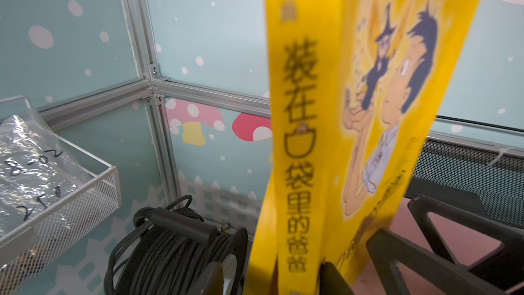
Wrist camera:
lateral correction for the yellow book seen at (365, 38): Right.
